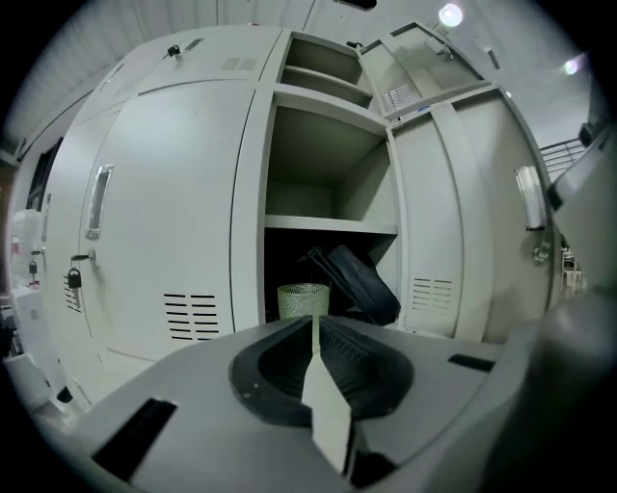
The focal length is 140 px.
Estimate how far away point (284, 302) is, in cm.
18.4
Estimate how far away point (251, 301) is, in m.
0.155
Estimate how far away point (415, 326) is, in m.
0.214
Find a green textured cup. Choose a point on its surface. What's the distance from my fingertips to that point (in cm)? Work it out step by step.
Where the fingertips would meet: pixel (320, 313), depth ≈ 11.0 cm
Green textured cup: pixel (299, 300), depth ≈ 17.8 cm
Forward = object depth - fingertip depth = 17.8 - 11.0 = 6.8 cm
Right of the fingertips ≈ -2.2 cm
Down from the fingertips ≈ 1.6 cm
Distance = sqrt(forward^2 + right^2 + down^2) = sqrt(6.8^2 + (-2.2)^2 + 1.6^2) = 7.3 cm
